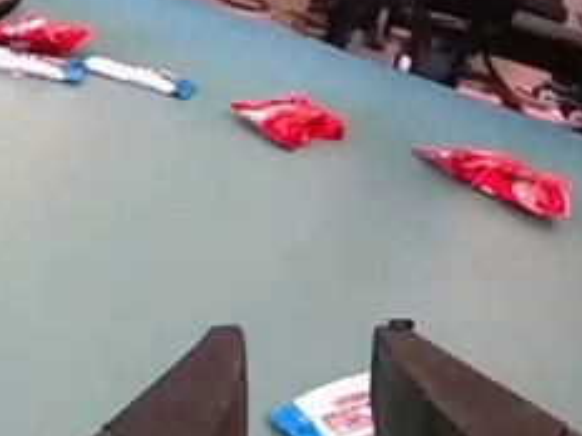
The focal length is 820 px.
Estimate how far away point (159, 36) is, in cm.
74.3
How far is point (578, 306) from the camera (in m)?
0.482
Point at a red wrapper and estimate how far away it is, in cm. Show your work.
Location: (490, 171)
Opposite edges: (429, 148), (567, 203)
Size in pixels = √((567 - 429)² + (203 - 148)²) = 149 px
Real size ≈ 10.8 cm
Depth = focal length × real size / size in pixels = 820 × 10.8 / 149 = 59.4 cm
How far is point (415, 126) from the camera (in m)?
0.695
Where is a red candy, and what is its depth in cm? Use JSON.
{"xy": [38, 36], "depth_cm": 64.0}
